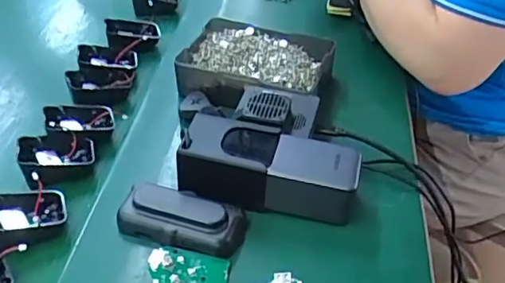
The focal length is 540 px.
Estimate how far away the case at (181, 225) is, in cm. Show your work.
Opposite edges: (119, 207), (245, 238)
True size ~ 11.1 cm
Apparent size = sqrt((245 - 119)**2 + (238 - 207)**2) = 130 px
Depth = focal length * true size / apparent size = 540 * 11.1 / 130 = 46.1 cm
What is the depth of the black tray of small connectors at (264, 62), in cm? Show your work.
Opposite edges: (179, 54), (325, 82)
True size ~ 17.1 cm
Apparent size = sqrt((325 - 179)**2 + (82 - 54)**2) = 149 px
Depth = focal length * true size / apparent size = 540 * 17.1 / 149 = 62.0 cm
